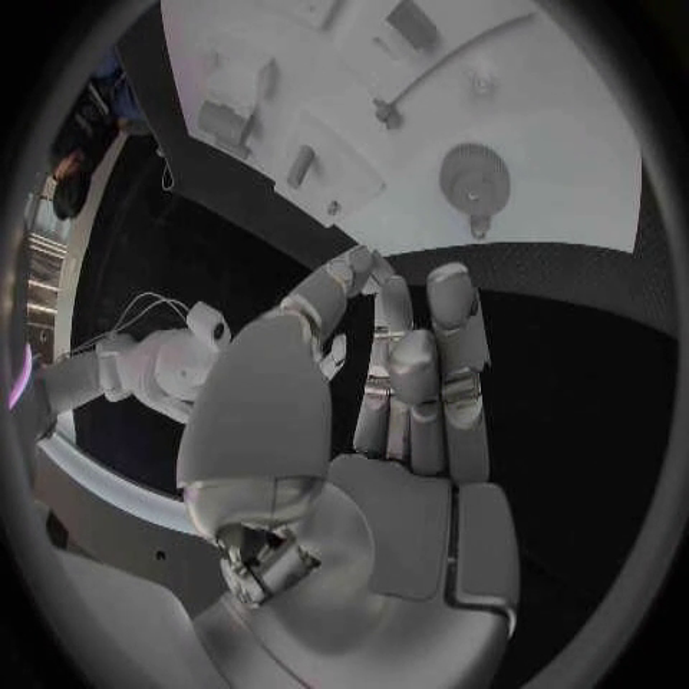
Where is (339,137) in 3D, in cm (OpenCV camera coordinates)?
(-0.7, -15.6, 14.3)

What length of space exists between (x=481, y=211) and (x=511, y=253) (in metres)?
0.086

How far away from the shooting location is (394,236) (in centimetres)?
26.8

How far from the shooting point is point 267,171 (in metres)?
0.227

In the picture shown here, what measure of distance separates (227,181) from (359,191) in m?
0.286

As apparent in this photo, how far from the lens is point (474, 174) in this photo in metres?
0.105

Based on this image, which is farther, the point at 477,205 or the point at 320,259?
the point at 320,259

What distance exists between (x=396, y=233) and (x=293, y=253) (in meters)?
0.390

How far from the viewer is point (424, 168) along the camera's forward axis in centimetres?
14.0

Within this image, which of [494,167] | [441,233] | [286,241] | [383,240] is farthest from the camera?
[286,241]

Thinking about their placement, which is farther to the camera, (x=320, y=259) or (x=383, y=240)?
(x=320, y=259)

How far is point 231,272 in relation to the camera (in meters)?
0.951

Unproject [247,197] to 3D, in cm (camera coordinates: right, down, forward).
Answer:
(-20.4, -24.3, 32.8)

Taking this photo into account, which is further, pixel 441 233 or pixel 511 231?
pixel 441 233

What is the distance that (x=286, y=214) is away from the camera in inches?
13.76

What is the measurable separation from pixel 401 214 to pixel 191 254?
118.9 centimetres

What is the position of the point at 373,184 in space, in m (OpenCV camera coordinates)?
(0.029, -0.134, 0.177)

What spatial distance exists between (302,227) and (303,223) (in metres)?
0.022

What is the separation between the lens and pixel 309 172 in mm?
190

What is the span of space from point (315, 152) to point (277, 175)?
0.335 ft

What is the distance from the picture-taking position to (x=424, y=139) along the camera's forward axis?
114 millimetres

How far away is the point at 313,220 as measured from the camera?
333 millimetres

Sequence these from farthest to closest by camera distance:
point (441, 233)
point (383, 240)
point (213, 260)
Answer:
point (213, 260), point (383, 240), point (441, 233)
